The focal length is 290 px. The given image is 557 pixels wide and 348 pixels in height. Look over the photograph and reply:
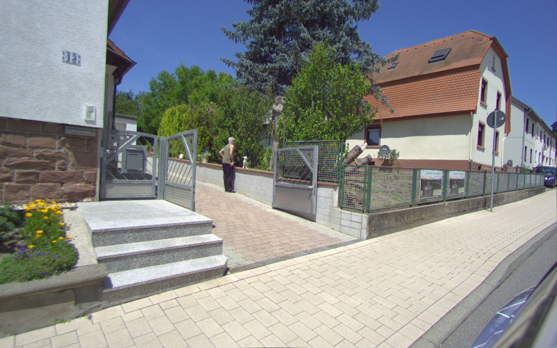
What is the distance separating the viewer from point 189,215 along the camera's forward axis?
18.7 feet

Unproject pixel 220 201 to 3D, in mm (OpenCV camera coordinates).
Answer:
(-1352, 751, 7161)

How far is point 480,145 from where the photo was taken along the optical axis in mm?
18414

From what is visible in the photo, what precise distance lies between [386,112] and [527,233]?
16.0m

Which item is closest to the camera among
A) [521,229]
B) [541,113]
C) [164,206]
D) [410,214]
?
[164,206]

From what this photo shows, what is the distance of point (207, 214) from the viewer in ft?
19.4

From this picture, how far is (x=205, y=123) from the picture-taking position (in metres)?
12.1

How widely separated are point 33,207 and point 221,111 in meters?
7.33

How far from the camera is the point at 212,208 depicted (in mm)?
6479

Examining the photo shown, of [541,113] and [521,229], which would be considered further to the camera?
[541,113]

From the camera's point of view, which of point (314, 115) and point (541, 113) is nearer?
point (314, 115)

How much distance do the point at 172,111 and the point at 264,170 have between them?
6.23 meters

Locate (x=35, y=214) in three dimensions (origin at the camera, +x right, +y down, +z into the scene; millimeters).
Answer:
(-2461, 437, 2966)

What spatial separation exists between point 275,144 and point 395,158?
594 inches

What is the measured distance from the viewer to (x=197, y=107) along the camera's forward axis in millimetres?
11515

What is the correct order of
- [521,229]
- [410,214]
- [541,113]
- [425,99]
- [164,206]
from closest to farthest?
[164,206]
[410,214]
[521,229]
[425,99]
[541,113]

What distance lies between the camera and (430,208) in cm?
720

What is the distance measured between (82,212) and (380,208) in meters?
5.07

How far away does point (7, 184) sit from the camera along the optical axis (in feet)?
13.0

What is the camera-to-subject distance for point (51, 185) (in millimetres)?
4286

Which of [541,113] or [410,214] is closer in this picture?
[410,214]

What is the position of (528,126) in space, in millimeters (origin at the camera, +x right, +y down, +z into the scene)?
(25634, -4343, 29080)

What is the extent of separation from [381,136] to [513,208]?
11.5 meters
